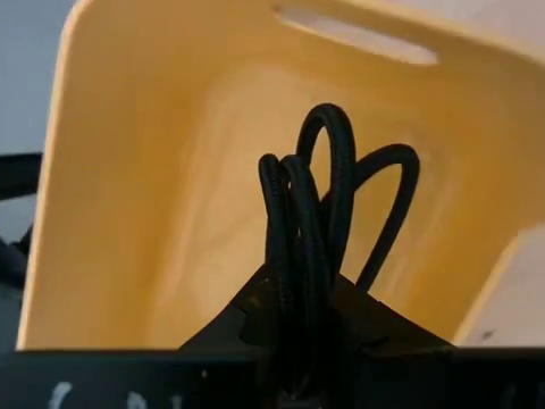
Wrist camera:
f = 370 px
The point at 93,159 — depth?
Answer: 5.2 inches
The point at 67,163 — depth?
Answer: 4.8 inches
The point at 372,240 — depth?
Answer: 6.6 inches
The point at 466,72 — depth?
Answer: 3.9 inches
